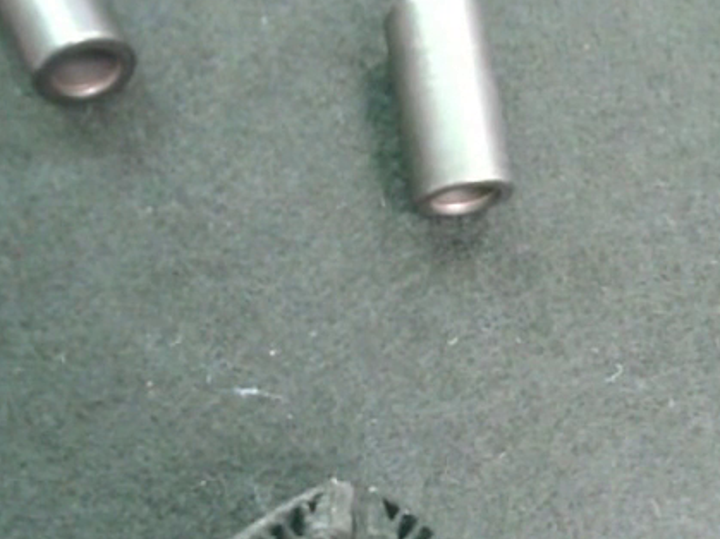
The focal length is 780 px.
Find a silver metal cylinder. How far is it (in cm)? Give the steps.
Position in the image: (451, 114)
Opposite edges: (400, 108), (497, 92)
Apparent span = sqrt((497 - 400)^2 + (108 - 92)^2) = 98 px
Actual span: about 1.7 cm
Depth = focal length * actual span / apparent span = 780 * 1.7 / 98 = 13.5 cm
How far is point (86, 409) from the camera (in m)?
0.142
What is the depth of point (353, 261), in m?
0.146
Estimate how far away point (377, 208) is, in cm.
14.7
